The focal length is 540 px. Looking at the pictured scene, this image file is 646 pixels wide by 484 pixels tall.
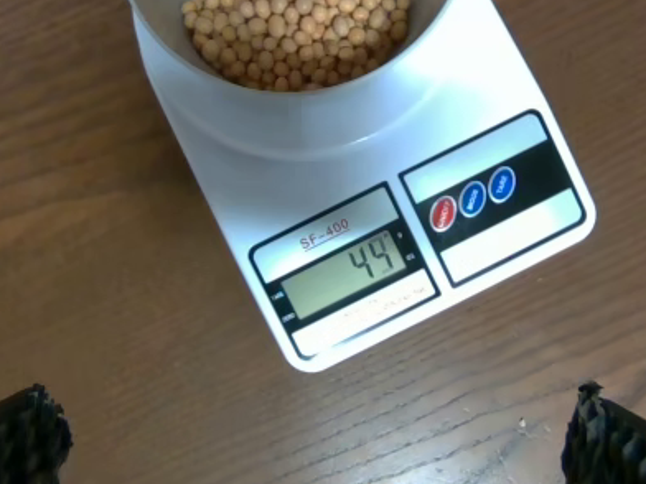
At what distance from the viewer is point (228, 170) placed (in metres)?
0.230

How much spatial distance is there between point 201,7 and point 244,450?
191 mm

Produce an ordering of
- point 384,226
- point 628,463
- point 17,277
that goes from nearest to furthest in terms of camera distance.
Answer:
point 628,463 → point 384,226 → point 17,277

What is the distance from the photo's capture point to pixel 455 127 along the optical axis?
0.232 meters

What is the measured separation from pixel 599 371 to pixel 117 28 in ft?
0.920

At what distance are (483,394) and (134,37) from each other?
238 millimetres

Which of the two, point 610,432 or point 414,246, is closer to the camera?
point 610,432

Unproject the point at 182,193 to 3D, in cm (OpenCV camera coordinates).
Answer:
(-6.7, -2.3, 25.4)

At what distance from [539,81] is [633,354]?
134 mm

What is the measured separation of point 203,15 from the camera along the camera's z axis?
0.208m

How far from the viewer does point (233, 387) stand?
0.808 ft

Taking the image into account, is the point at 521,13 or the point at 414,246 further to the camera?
the point at 521,13

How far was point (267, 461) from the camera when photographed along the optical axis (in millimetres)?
243

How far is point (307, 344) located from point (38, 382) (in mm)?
129

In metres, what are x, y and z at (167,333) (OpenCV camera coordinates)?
(-0.072, 0.043, 0.249)

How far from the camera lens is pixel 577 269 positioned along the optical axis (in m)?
0.247

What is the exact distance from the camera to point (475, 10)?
0.235 m

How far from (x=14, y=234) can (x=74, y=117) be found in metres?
0.063

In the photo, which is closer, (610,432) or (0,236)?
(610,432)

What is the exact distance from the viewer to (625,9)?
0.840 ft

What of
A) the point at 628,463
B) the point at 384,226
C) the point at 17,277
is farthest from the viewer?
the point at 17,277

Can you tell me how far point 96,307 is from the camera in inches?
9.86

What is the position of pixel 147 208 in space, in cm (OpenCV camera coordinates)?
(-8.3, -1.6, 25.4)
